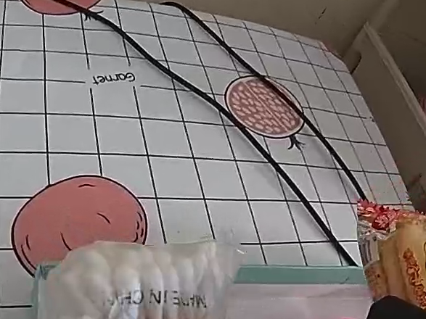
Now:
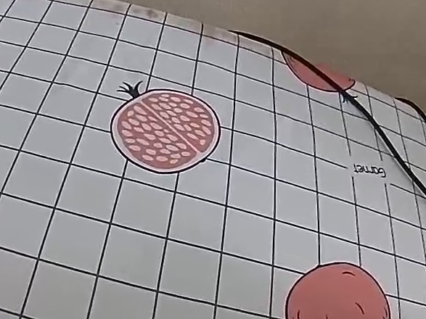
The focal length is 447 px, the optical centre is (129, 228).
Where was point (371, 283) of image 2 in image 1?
[118, 190]
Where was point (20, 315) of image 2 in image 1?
out of view
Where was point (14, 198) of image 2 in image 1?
out of view
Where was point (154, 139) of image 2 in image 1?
out of view
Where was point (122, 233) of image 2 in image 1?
out of view
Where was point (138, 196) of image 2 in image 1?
out of view
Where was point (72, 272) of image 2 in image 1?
out of view
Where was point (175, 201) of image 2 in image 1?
out of view
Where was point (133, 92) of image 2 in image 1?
out of view
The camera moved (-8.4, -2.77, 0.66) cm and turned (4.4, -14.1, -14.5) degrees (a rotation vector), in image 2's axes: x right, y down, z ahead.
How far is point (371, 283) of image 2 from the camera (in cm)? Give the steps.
In image 1: (118, 190)
Lens distortion: too large to triangulate
Depth by eye ≈ 22.9 cm
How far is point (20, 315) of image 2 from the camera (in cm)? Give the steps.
In image 1: out of view, so can't triangulate
Depth by eye ≈ 19.2 cm
